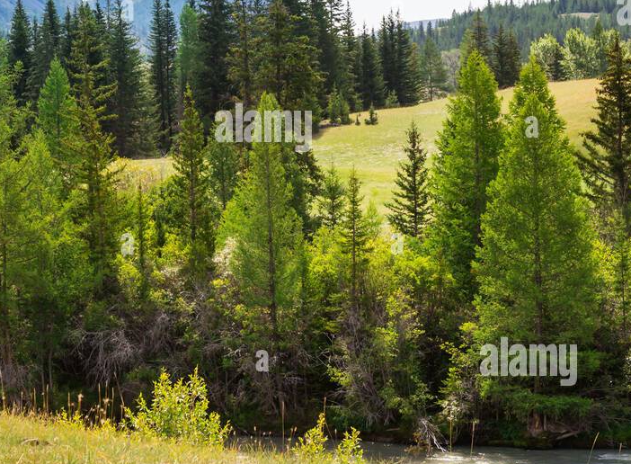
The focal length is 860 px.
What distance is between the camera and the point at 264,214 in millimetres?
43816

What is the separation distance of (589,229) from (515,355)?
22.6 ft

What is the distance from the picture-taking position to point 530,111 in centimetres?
4098

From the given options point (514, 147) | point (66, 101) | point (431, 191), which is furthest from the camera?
point (66, 101)

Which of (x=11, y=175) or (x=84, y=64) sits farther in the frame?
(x=84, y=64)

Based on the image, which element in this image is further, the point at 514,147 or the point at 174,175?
the point at 174,175

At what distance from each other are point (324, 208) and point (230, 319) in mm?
16610

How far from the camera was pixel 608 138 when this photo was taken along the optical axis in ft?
183

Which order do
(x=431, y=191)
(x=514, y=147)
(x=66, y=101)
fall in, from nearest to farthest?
(x=514, y=147) → (x=431, y=191) → (x=66, y=101)

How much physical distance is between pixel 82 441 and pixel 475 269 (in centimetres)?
3111

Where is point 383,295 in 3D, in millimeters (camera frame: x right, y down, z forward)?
(3405, 3179, 44321)

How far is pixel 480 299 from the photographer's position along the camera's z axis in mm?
44093

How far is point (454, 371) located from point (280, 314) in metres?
9.15

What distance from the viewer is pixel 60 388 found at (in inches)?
1863

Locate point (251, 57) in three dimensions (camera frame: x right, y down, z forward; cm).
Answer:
(-454, -1233, 5998)

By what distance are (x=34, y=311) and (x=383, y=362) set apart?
19427mm

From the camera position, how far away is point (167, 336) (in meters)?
47.2

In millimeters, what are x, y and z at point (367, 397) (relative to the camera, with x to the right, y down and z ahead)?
(2463, 7954, 42694)

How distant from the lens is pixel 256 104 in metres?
62.1

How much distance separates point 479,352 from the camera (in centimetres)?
4200

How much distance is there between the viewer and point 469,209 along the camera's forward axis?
47818mm

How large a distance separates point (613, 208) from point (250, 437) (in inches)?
1086

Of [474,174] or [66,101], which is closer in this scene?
[474,174]
